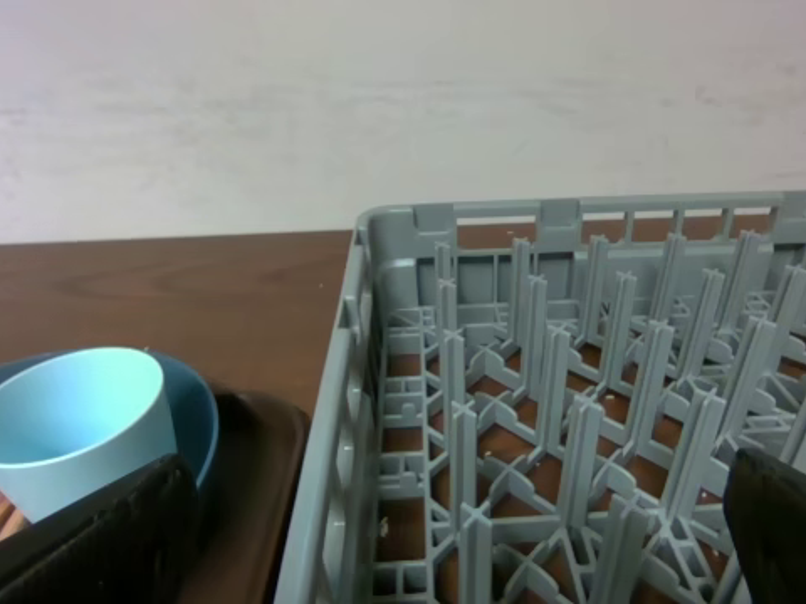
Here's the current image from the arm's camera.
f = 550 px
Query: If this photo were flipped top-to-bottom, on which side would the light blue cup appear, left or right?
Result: left
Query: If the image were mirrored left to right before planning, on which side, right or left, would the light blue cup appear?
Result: right
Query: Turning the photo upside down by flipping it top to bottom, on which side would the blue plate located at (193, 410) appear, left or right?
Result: left
